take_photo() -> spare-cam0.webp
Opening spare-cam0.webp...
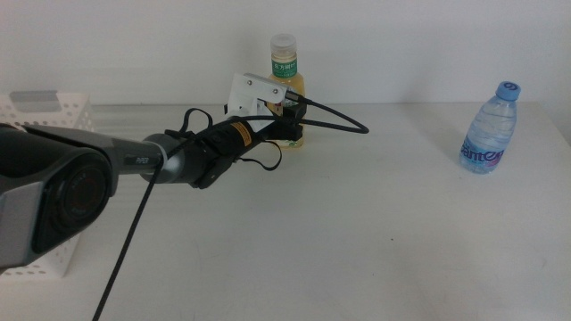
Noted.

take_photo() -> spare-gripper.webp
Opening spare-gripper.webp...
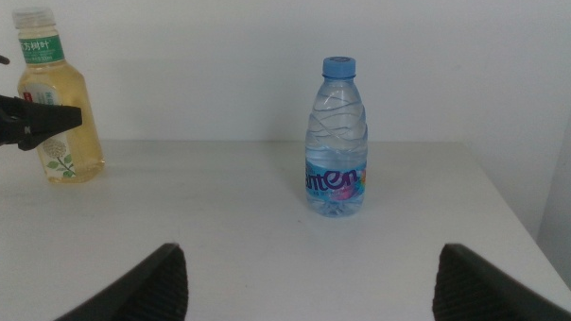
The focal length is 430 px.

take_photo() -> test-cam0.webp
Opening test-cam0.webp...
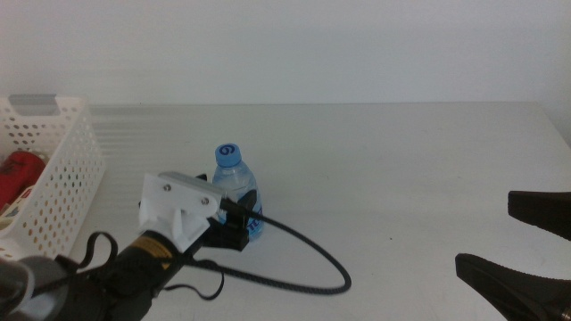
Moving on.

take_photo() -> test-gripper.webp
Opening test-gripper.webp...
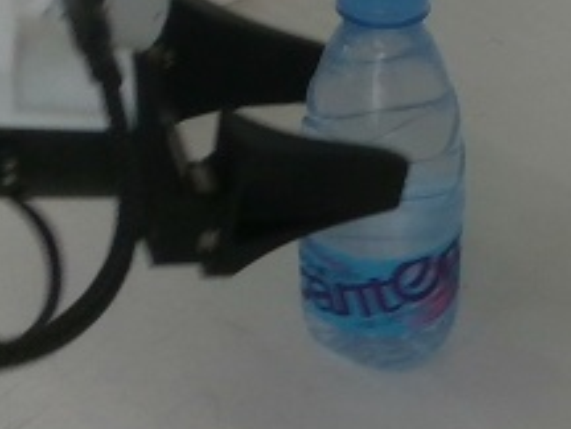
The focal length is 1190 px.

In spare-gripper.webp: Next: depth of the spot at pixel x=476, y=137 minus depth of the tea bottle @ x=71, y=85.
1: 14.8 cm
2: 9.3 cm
1
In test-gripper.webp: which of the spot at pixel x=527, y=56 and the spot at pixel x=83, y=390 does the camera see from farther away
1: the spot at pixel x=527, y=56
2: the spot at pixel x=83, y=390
1
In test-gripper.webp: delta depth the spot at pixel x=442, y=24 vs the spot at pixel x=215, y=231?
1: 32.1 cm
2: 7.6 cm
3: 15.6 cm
1
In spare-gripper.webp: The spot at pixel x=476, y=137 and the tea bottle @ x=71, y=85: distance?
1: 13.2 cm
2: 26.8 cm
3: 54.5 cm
3
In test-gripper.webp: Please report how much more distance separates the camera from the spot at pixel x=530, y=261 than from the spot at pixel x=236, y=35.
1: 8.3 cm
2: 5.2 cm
1
